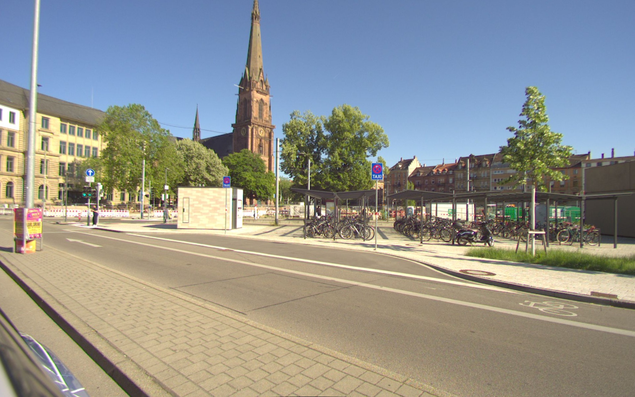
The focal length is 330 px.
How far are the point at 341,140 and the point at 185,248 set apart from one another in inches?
2077

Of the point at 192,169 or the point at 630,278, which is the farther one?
the point at 192,169

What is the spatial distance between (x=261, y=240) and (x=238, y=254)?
15.5 ft

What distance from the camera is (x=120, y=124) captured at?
6089 cm

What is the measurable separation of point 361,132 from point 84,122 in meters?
61.1

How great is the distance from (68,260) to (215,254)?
3.96 meters

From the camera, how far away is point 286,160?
63.6 m

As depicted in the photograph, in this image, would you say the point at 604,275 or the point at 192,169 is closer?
the point at 604,275

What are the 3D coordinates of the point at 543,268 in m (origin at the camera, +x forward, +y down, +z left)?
(8.94, 1.87, -6.27)

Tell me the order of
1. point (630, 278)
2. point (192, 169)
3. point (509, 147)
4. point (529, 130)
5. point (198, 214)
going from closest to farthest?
point (630, 278), point (529, 130), point (509, 147), point (198, 214), point (192, 169)

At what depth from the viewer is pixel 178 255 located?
1065cm

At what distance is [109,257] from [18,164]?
2856 inches

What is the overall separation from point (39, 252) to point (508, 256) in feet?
47.9

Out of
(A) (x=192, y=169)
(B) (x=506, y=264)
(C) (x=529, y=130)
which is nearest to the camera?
(B) (x=506, y=264)

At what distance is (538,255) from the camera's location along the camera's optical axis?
1053 cm

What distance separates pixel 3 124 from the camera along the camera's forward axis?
59.5 m

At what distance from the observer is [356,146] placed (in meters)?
60.2

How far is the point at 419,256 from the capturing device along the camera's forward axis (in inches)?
428

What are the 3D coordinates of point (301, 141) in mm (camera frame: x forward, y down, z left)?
(68553, -11370, 2308)

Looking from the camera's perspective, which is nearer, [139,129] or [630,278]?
[630,278]

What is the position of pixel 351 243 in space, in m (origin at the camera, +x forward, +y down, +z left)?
(15.78, 2.13, -1.85)

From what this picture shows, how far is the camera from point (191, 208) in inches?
880

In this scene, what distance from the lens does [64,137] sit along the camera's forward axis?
69418mm
